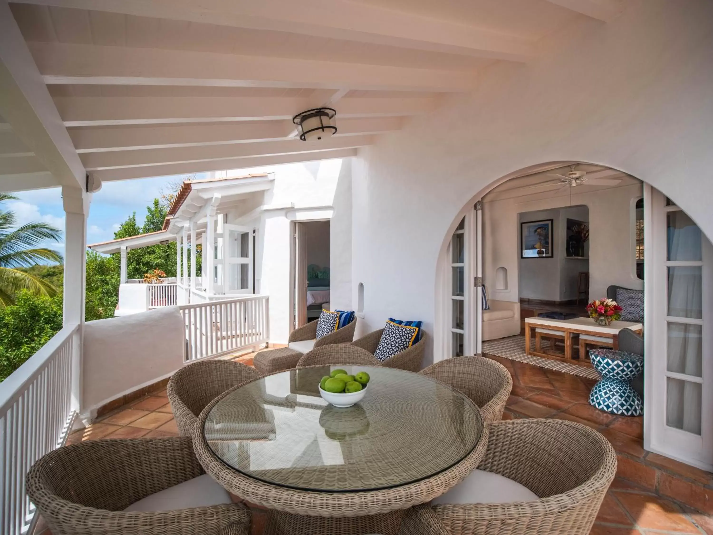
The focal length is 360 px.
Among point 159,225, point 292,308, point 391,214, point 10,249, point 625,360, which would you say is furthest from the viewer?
point 159,225

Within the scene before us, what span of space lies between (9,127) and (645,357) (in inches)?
174

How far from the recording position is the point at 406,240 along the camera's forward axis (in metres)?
3.90

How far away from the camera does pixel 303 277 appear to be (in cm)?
600

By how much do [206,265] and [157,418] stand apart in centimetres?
427

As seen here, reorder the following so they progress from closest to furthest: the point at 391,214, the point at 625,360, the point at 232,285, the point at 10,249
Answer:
1. the point at 625,360
2. the point at 391,214
3. the point at 232,285
4. the point at 10,249

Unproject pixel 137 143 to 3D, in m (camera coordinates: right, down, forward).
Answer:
(-1.70, -0.96, 2.83)

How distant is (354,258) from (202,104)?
2.98 m

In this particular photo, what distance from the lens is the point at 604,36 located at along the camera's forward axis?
2.24m

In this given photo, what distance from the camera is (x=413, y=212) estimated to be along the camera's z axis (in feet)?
12.5

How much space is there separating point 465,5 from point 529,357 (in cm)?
425

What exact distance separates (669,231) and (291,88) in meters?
2.65

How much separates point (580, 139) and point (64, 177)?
3555 millimetres

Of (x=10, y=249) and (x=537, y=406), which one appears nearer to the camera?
(x=537, y=406)

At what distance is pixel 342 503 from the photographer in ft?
3.41

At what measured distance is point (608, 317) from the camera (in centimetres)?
456

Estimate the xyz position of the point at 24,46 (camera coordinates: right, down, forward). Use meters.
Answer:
(-1.32, -0.88, 1.45)

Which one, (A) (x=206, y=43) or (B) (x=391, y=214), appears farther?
(B) (x=391, y=214)

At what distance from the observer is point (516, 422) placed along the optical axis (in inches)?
64.0

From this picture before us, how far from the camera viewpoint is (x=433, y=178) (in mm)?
3547

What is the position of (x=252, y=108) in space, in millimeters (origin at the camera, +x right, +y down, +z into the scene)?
(-789, -1211, 2773)

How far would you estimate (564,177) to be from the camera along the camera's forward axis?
4.52 m

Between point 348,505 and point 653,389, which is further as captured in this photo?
point 653,389
